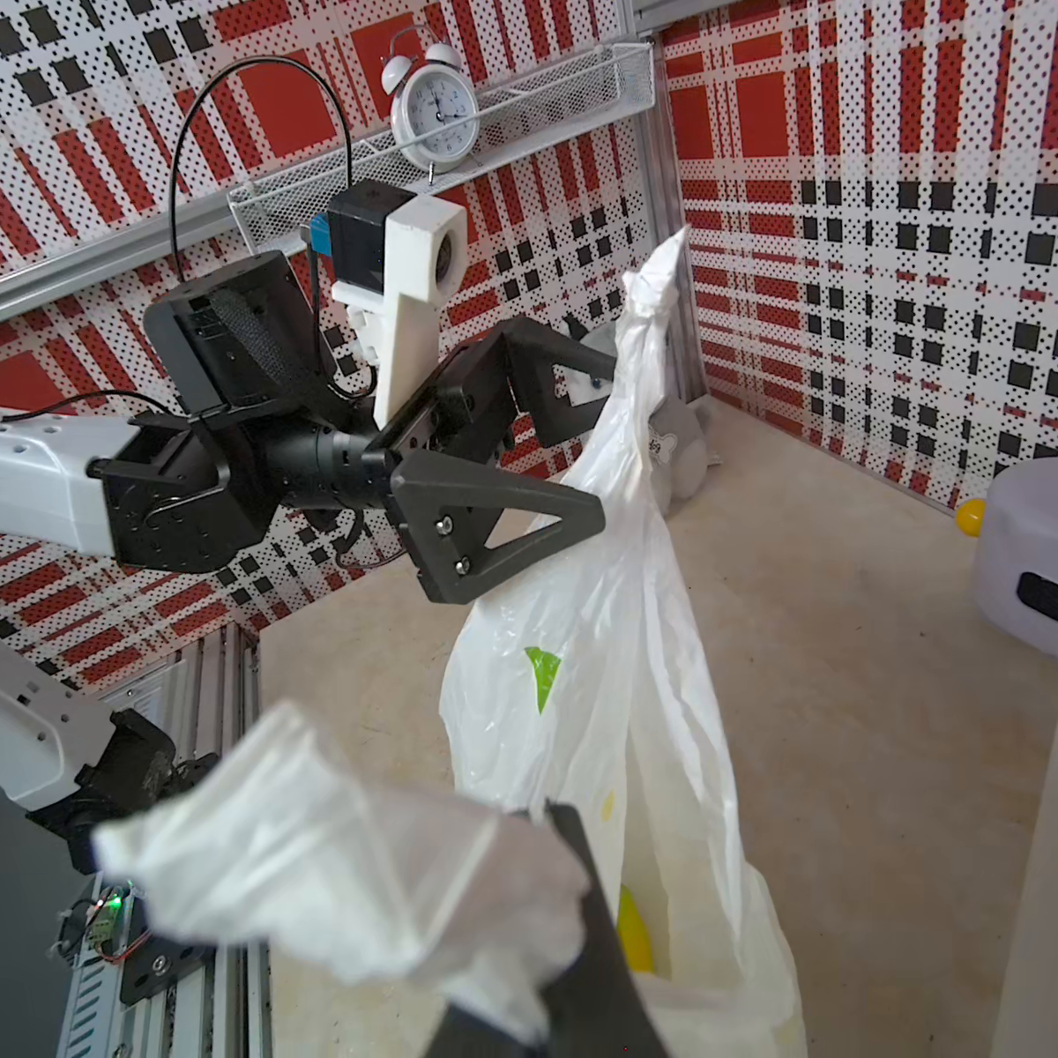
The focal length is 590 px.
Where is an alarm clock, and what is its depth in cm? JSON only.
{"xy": [432, 108], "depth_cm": 56.6}
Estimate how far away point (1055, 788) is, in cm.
30.1
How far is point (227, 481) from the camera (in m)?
0.31
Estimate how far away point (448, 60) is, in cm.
55.8
